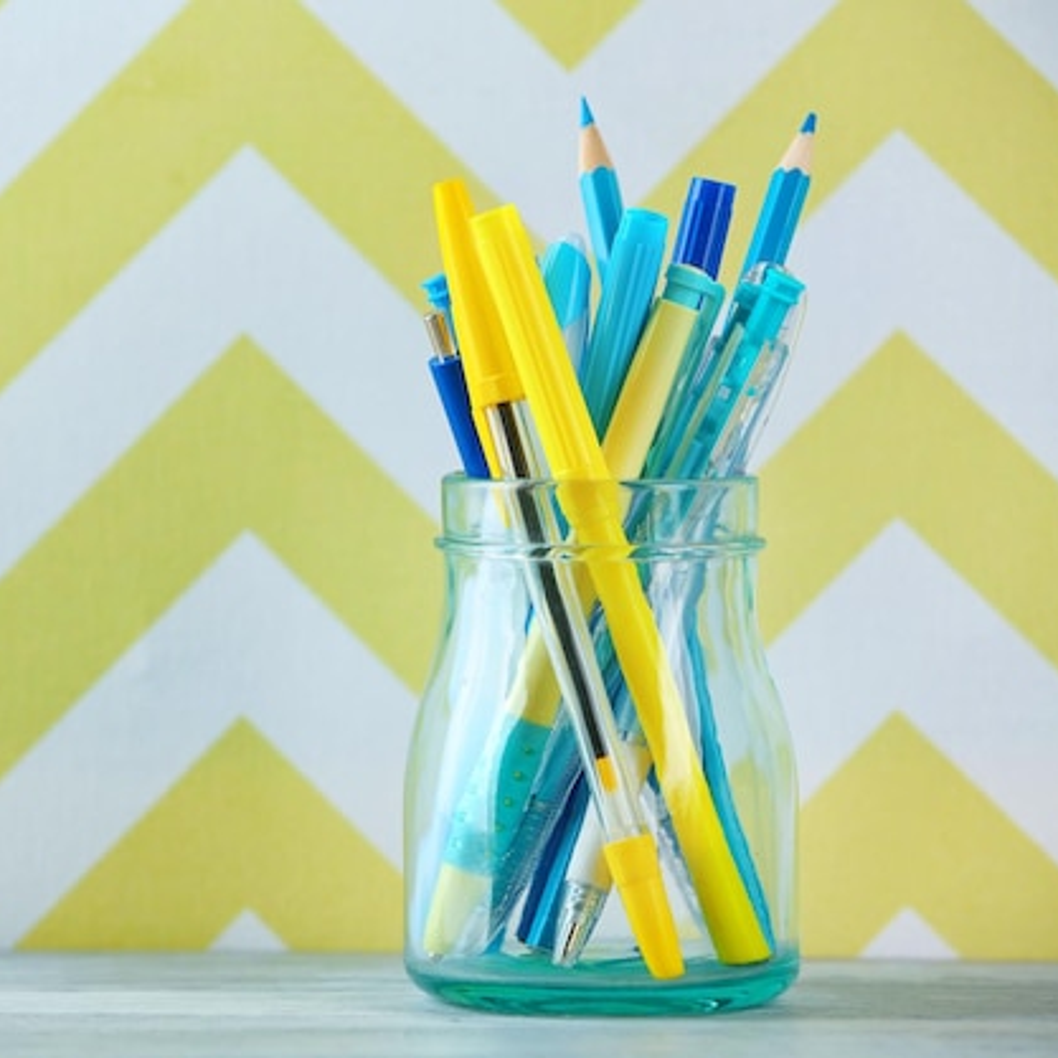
Q: In this picture, how far from the camera is the yellow marker? No need to be exact.
A: Around 533 millimeters
Q: How far back from the lens is the glass jar at (602, 759)? No need to be exact.
A: Around 527 millimeters
Q: From the camera, how far is the pen cap at (473, 303)? No need to be exact.
A: Around 531 millimeters
Q: What's the distance to the blue pen at (622, 310) from the camera position? No need to be exact.
A: Around 541 millimeters
Q: How far is the yellow pen at (556, 592) from where the picture was taken? No need to be exact.
A: Around 533 millimeters
Q: Pick the nearer of pixel (653, 777) and pixel (163, 404).
A: Pixel (653, 777)
